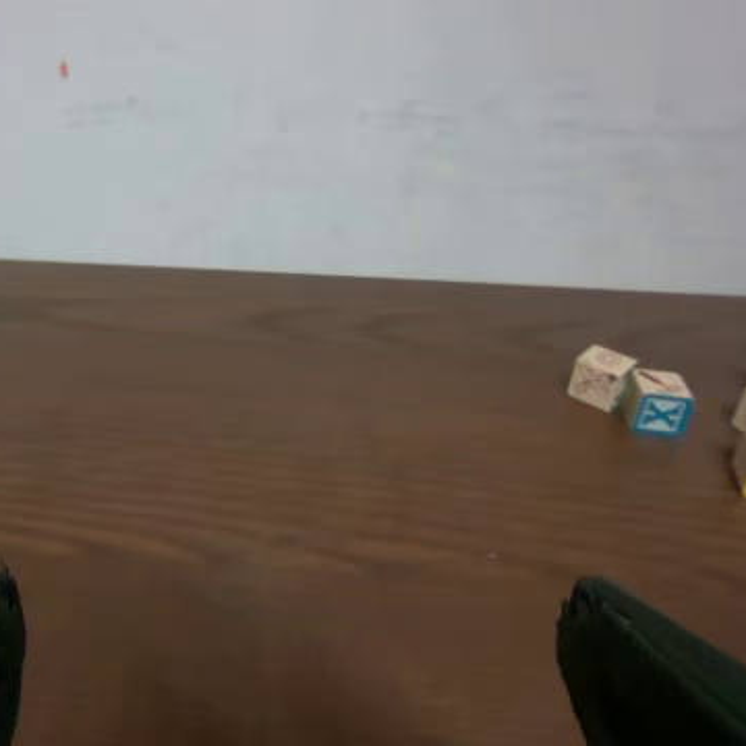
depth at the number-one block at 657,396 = 40 cm.
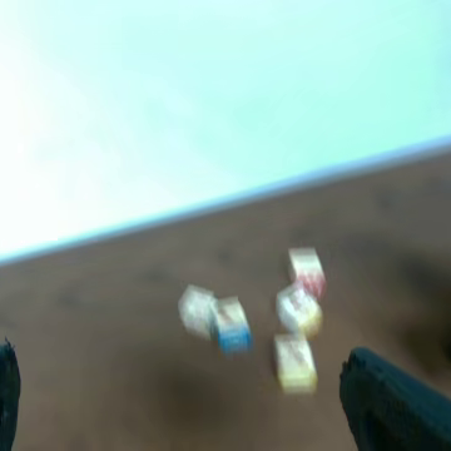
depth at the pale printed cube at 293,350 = 39 cm.
